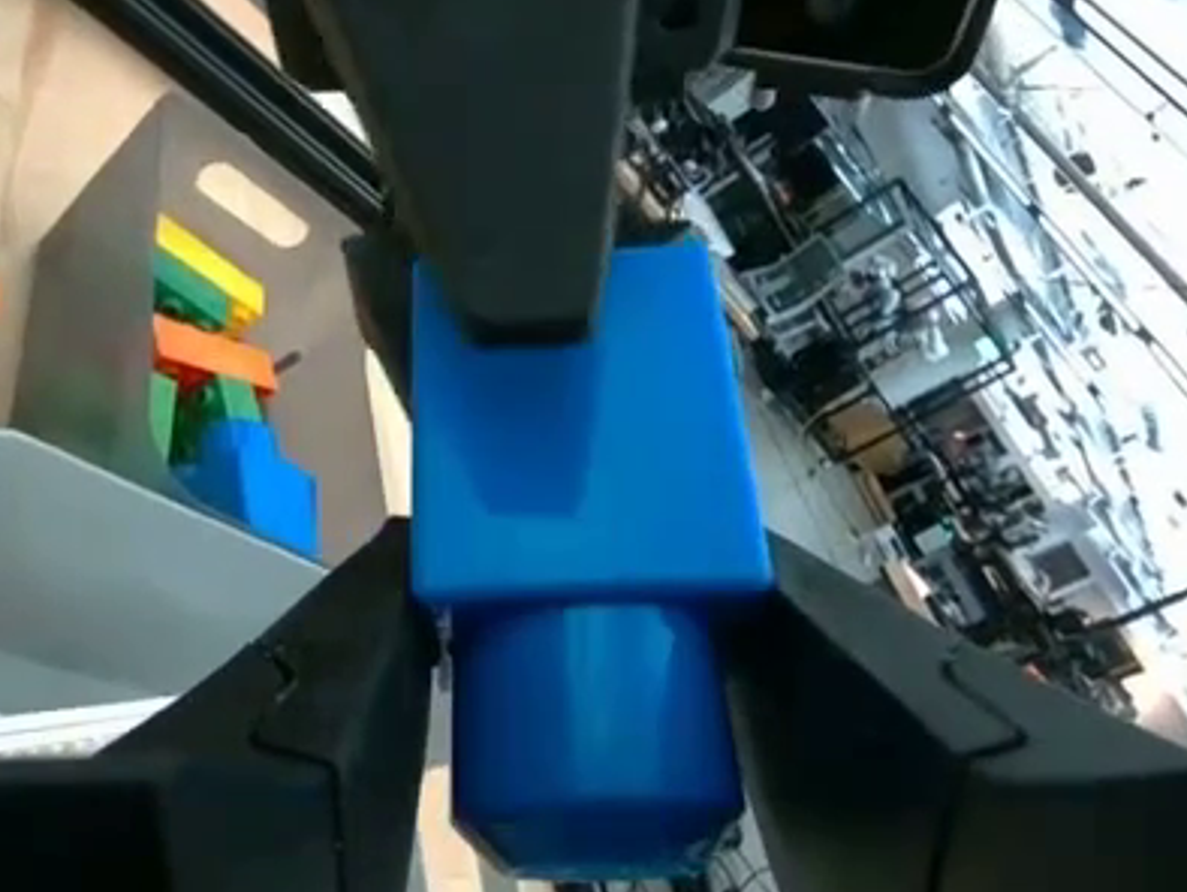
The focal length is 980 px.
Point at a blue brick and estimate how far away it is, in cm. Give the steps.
Position in the image: (242, 477)
Endpoints: (199, 440), (314, 512)
Apparent span = √((314 − 199)² + (512 − 440)²) = 136 px
Actual span ≈ 4.7 cm
Depth = focal length × actual span ÷ apparent span = 980 × 4.7 ÷ 136 = 33.9 cm
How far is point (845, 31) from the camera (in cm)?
17.0
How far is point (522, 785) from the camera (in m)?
0.079
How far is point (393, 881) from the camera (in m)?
0.079
